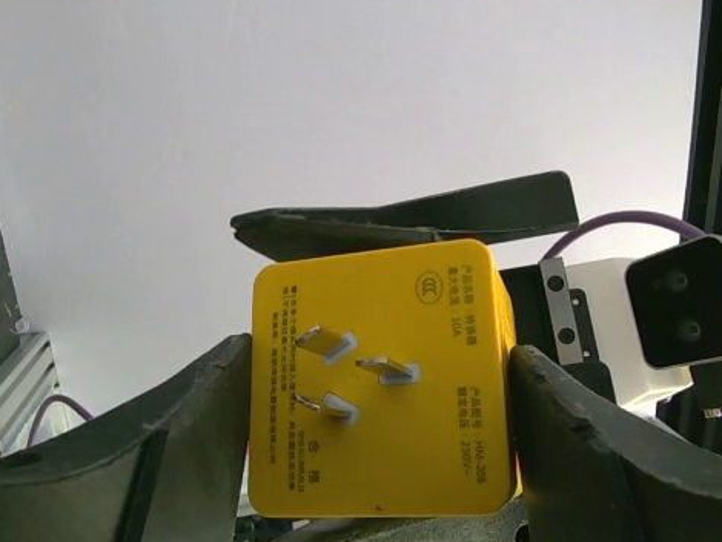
What is the distance between the camera and point 718,123 (cm)? Number only.
227.0

What is the distance between the camera and point 543,386 (cm)? Number only.
11.4

What is the distance between the camera and point 360,335 (cm)? Number only.
13.3

What is the distance between the camera and point 375,137 (cm)? Number only.
79.9

What is the distance between the camera and point 180,118 (cm)? Number only.
75.1

